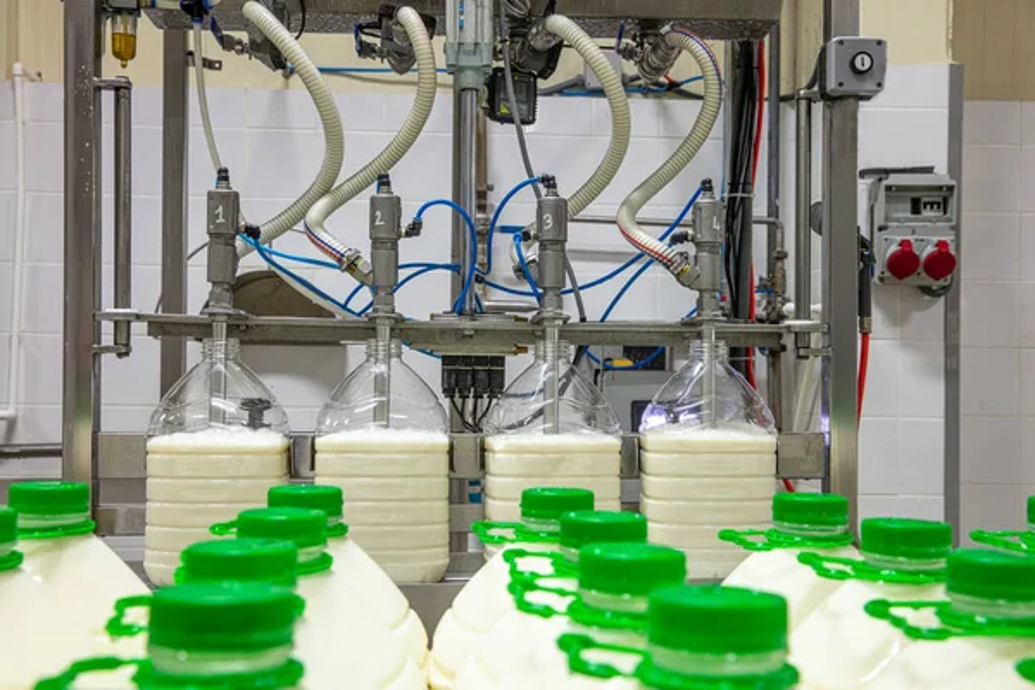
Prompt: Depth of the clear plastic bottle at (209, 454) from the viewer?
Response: 5.5 ft

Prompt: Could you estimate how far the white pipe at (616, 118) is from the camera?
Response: 6.4 ft

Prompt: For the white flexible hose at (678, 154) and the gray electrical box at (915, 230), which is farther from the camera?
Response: the gray electrical box

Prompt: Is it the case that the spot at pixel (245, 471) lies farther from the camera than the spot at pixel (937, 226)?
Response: no

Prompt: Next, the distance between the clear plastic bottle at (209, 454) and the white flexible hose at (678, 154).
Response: 2.6 ft

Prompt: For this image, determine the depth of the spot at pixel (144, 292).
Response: 9.2 ft

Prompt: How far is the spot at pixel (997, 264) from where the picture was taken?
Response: 8.9 ft

